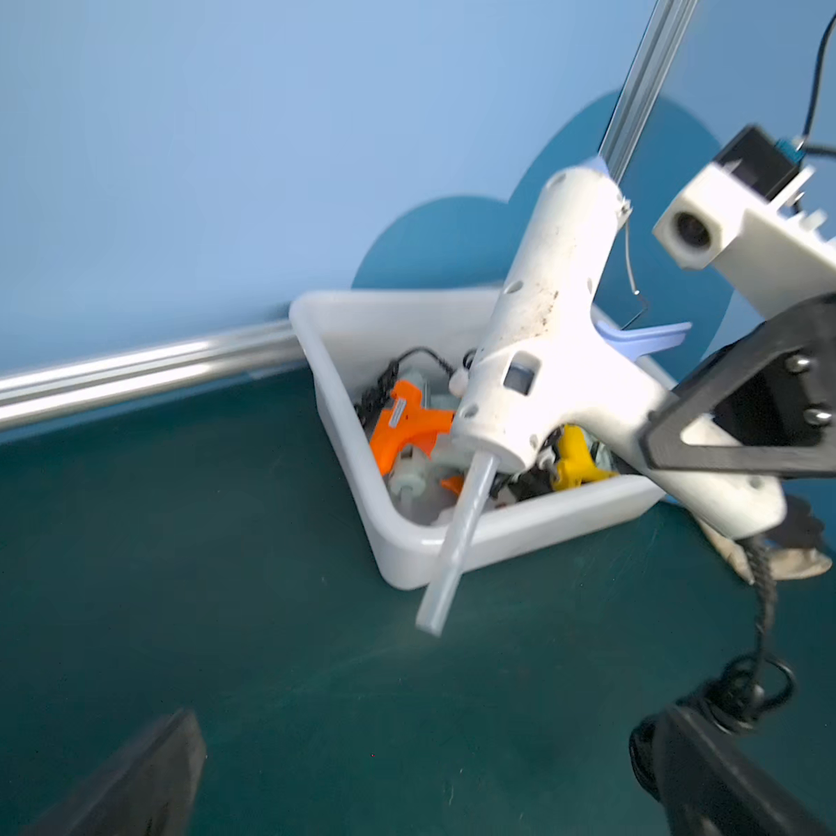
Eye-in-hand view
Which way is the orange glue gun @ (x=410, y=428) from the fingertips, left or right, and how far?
2.2 centimetres left
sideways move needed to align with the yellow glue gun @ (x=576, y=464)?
14.4 centimetres right
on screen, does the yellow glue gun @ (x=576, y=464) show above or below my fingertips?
above
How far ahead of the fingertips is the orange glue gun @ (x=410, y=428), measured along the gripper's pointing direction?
33.9 centimetres
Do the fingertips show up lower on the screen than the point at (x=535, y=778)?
no
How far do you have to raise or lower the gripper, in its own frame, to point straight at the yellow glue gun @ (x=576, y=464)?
14.7 centimetres down
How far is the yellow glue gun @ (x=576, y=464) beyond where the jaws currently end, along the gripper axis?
35.1 centimetres
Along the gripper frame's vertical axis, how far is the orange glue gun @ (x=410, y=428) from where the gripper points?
10.3 centimetres down
